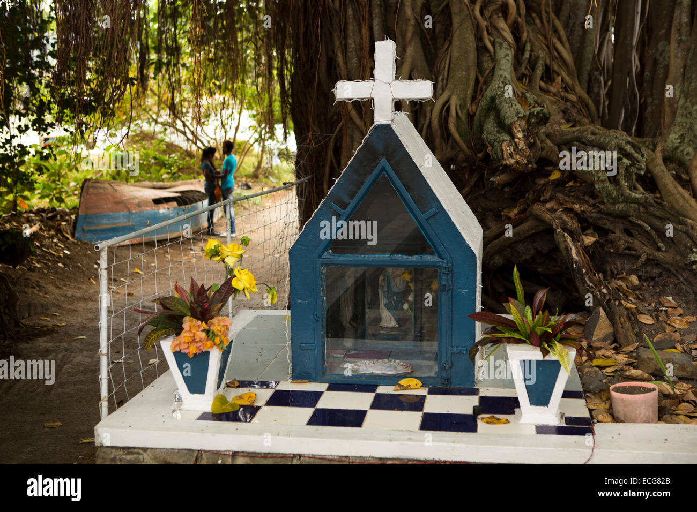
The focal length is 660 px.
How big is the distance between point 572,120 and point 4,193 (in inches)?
360

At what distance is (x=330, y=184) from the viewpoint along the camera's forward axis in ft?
22.8

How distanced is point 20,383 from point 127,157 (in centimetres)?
1002

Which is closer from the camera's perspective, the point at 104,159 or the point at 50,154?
the point at 50,154

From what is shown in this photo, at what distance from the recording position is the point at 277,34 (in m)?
6.45

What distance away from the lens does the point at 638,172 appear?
5.18m

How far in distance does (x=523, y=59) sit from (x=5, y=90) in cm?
543

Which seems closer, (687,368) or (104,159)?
(687,368)

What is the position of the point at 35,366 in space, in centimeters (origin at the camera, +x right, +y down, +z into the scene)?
(-305, 108, 641)

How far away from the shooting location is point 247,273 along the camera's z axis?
147 inches

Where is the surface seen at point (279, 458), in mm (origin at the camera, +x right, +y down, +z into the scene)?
(-348, 1025, 3316)

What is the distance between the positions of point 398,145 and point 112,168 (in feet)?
39.8

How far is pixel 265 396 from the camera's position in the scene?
12.9 ft

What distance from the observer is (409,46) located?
20.2 ft

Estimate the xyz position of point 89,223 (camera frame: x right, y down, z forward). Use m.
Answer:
(-4.39, -0.55, 11.13)

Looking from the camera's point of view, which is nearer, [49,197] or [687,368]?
[687,368]

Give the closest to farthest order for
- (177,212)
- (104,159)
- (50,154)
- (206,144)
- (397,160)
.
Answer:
1. (397,160)
2. (50,154)
3. (177,212)
4. (104,159)
5. (206,144)

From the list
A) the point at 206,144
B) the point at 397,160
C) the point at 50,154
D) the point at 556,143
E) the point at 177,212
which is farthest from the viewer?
the point at 206,144

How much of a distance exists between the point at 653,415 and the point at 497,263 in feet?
8.78

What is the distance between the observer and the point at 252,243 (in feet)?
41.1

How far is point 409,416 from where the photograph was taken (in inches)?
141

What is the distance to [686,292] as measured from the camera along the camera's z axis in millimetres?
4875

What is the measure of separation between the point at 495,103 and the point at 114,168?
1099 cm
